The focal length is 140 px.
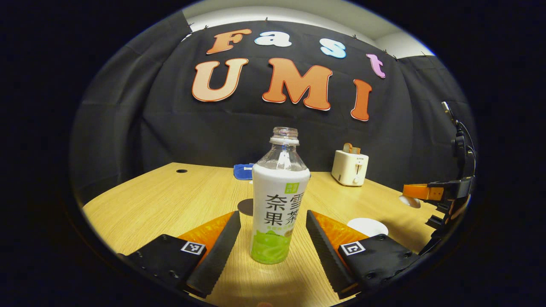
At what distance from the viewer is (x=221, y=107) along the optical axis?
0.632 metres

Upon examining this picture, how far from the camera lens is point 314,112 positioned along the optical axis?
681 mm

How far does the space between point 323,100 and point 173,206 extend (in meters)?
0.839

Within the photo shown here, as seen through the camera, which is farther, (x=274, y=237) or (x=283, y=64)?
(x=283, y=64)

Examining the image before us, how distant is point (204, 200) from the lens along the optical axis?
0.357 metres

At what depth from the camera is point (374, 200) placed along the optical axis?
399mm

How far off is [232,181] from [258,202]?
1.512 feet

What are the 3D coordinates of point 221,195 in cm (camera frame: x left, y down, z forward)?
(17.2, 14.4, 41.0)

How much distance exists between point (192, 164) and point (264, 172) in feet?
2.486

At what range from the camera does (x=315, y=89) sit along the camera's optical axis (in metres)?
0.632

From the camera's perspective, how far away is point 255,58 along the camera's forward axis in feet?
1.816

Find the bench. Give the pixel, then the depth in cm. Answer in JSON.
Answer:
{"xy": [170, 200], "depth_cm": 30.1}

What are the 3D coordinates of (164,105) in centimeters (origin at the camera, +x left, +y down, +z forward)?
(65.4, -34.7, 56.0)

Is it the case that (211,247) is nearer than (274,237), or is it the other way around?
(211,247)

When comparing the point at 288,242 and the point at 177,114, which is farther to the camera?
the point at 177,114

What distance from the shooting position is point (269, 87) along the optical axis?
0.617 meters

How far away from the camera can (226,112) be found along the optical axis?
64.4 cm

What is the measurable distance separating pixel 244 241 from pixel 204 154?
2.057 feet
